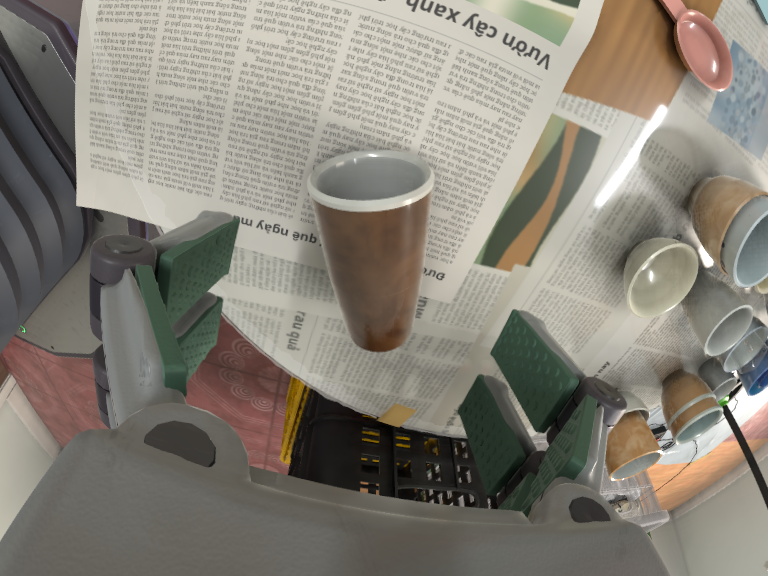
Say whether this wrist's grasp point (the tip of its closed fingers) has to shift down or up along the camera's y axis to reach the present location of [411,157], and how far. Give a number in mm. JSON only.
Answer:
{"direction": "up", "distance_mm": 85}

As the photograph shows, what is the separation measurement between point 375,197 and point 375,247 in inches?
2.19

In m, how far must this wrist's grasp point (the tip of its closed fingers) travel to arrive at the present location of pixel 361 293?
0.066

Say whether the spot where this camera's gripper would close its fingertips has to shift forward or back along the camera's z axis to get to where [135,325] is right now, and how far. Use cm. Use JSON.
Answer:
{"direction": "back", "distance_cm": 7.7}

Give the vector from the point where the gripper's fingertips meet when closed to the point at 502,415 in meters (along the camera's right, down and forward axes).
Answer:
(0.049, 0.028, -0.008)

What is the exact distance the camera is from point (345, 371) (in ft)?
1.024

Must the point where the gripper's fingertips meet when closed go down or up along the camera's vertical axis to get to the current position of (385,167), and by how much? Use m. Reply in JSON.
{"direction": "up", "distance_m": 0.083}

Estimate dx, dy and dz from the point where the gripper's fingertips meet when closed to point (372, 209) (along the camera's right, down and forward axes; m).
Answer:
(0.003, -0.049, 0.026)

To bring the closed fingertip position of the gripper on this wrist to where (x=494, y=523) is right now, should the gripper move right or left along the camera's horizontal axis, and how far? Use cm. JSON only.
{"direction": "right", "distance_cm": 2.3}

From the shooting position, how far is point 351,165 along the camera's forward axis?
0.198 metres

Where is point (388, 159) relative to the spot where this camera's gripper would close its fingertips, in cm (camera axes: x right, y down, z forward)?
(1.1, -8.6, 6.9)

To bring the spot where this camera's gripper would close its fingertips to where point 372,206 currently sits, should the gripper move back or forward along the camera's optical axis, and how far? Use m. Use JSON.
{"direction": "forward", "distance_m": 0.025}

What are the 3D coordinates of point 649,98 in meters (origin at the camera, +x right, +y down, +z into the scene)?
(0.161, -0.115, 0.167)

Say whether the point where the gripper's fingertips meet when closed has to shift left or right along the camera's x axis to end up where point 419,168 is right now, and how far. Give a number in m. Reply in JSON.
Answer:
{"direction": "right", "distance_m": 0.026}

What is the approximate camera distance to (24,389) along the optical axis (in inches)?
41.97

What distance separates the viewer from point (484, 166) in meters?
0.202

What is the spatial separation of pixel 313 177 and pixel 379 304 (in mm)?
74

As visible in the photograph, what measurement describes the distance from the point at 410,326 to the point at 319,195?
10.5 cm

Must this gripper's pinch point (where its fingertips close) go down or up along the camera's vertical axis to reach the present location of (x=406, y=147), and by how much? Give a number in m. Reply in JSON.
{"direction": "up", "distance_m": 0.094}

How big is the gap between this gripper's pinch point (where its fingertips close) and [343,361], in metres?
0.184
